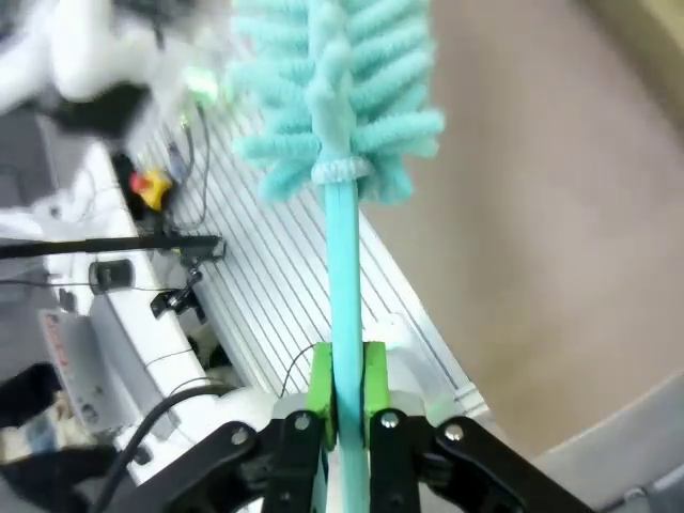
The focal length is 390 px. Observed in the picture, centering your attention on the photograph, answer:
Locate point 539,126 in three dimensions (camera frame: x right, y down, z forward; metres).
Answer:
(0.242, -0.168, 0.415)

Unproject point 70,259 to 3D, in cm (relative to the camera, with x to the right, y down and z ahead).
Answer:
(-85.7, -1.3, 101.0)

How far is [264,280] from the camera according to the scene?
2.620 feet

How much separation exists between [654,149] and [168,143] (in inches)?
39.86

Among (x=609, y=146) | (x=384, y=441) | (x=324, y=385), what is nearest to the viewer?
(x=384, y=441)

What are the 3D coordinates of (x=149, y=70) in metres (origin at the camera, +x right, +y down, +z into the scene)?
(-0.392, -0.391, 0.650)

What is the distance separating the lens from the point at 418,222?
0.502 meters

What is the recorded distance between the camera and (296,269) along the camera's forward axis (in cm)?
76.2

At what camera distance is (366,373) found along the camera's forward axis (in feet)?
0.406

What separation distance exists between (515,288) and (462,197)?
13.3cm

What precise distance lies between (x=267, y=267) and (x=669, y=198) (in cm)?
71.6

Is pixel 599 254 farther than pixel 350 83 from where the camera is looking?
Yes

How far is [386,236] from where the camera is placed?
52.4 cm

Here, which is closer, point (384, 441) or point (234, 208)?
point (384, 441)

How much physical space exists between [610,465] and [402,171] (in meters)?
1.400

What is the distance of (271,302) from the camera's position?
2.607ft

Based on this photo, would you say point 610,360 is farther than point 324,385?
Yes

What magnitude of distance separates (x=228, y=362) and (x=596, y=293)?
2.489 ft

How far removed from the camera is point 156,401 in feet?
2.751

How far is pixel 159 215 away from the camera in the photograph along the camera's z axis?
0.915 m

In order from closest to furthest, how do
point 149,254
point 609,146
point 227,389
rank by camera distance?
1. point 609,146
2. point 227,389
3. point 149,254

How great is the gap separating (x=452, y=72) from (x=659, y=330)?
0.430 metres

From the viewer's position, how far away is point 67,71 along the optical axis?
0.499 m
